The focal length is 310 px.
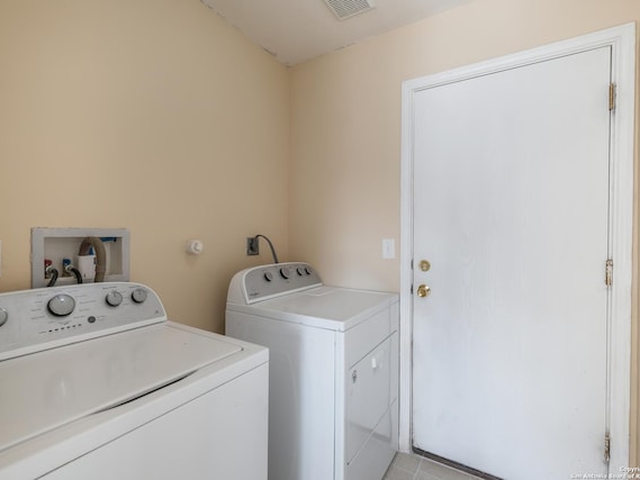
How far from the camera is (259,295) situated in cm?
154

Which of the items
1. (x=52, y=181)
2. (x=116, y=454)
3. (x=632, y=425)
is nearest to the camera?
(x=116, y=454)

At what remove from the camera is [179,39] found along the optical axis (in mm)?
1471

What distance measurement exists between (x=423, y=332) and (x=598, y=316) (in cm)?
75

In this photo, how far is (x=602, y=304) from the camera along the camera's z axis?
4.56 ft

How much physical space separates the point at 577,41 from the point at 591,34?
0.05 metres

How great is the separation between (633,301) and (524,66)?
1.15 metres

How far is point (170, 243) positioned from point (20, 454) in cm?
104

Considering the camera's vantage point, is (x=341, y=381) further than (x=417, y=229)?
No

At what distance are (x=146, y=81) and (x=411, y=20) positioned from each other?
4.75 feet

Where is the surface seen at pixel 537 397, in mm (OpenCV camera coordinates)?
(1023, 746, 1512)

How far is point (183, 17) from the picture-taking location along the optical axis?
1.49 m

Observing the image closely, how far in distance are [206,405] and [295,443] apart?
75 centimetres

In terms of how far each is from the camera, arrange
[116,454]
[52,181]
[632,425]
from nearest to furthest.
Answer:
1. [116,454]
2. [52,181]
3. [632,425]

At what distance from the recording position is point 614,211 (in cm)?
136

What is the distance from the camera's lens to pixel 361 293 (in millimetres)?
1816

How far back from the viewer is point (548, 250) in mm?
1487

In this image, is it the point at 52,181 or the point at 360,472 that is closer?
the point at 52,181

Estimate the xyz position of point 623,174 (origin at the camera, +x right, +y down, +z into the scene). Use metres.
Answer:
(1.26, -0.27, 1.34)

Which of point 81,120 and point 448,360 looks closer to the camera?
point 81,120

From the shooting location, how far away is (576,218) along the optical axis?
143 cm

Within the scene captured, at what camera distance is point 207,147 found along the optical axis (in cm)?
160

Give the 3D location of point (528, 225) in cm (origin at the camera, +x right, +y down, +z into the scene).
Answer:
(99, -7, 152)
